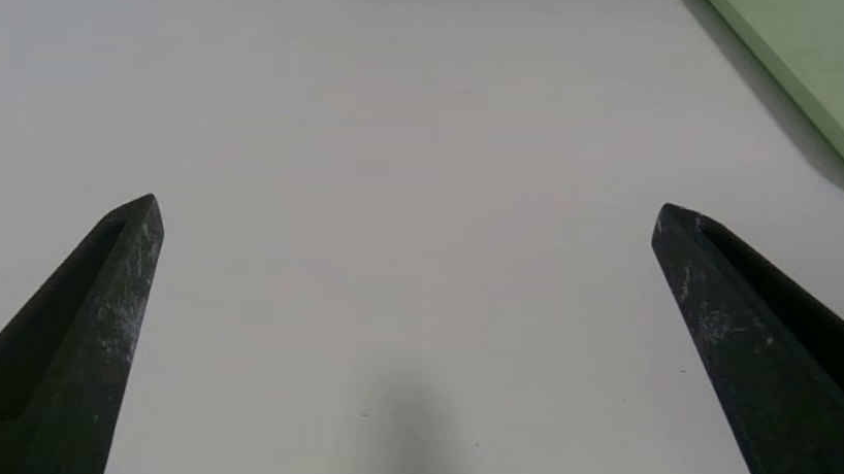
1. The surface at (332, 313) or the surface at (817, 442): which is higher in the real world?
The surface at (817, 442)
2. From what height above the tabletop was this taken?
6.8 in
